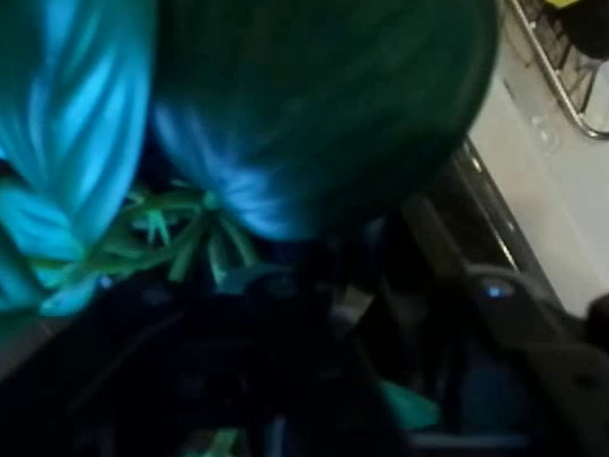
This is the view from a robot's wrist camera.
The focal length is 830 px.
what depth is the surface at (187, 439) at

12.3 cm

How far back from the lens is the surface at (540, 66)?

36.9 cm

How far apart are the surface at (223, 436) and the surface at (231, 425) in real space, point to point?

0.3 cm

Distance from camera to the surface at (223, 436): does it exceed 30 cm?

No

distance from camera to the surface at (544, 37)?

36.9 cm

in the picture how much farther away the surface at (510, 227) is than the surface at (465, 428)

21.9 cm

How far off is the surface at (231, 425) from whoever took this picture?

12.4 cm

